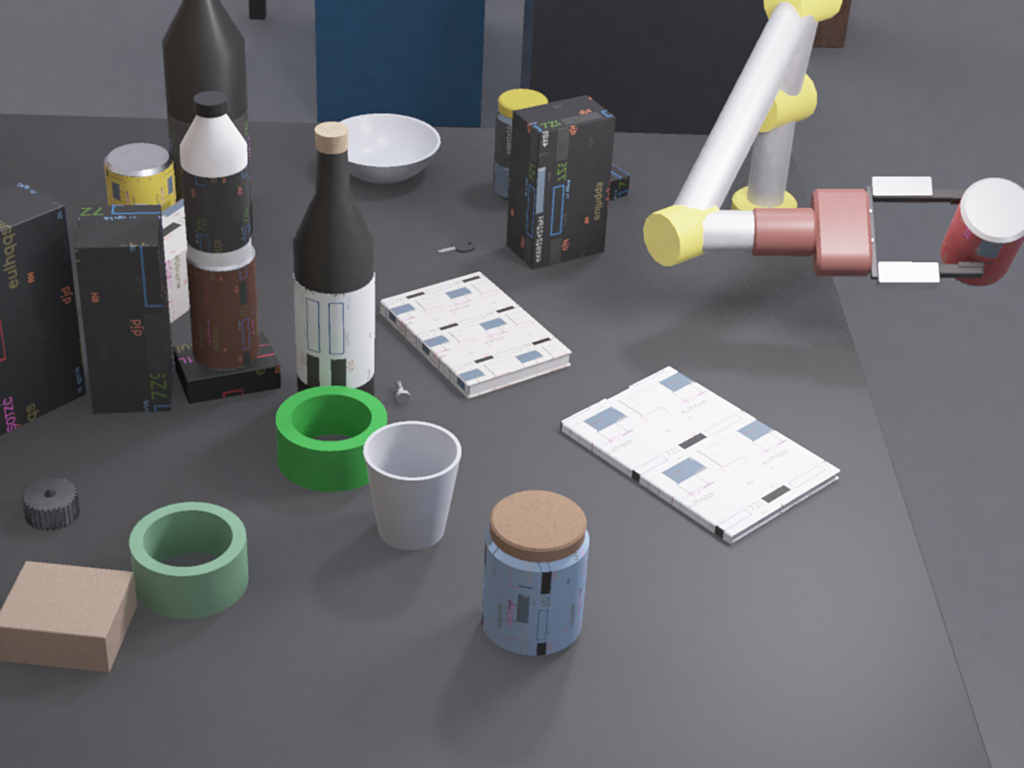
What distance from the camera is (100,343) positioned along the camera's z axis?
1.679 metres

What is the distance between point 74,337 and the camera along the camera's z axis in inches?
67.19

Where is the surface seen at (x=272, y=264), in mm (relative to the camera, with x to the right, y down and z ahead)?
(-268, -134, 1971)

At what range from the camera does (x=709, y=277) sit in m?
1.989

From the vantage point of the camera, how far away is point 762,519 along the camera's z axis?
1.627 m

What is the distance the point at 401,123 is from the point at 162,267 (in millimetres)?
587

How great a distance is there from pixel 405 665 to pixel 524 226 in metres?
0.668

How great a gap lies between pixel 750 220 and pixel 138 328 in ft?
2.060

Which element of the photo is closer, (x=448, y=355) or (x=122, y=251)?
(x=122, y=251)

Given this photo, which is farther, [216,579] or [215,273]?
[215,273]

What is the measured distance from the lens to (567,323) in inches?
74.69

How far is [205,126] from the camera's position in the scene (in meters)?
1.605

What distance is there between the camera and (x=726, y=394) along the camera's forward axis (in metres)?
1.800

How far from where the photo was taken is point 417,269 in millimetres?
1976

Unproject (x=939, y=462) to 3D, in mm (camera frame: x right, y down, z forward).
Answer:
(708, 130, 2921)

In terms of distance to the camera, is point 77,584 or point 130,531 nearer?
point 77,584

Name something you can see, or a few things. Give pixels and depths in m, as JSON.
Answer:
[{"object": "bowl", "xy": [389, 147], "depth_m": 2.193}, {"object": "box", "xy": [559, 181], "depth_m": 1.936}]

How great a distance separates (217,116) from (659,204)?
0.687 metres
